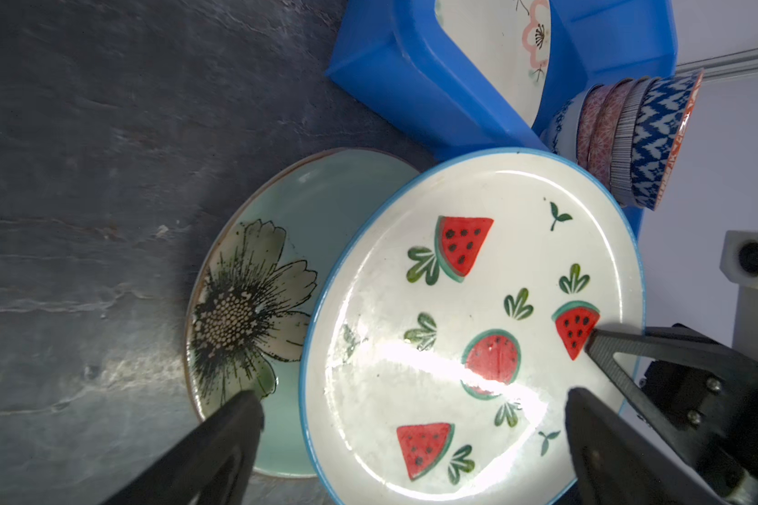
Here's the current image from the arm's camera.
1. Left or right of the claw is the cream floral plate at pixel x=472, y=288?
right
2. What advance is still needed to bring the fingertips level with the cream floral plate at pixel x=472, y=288? Answer in cm. Digits only.
7.0
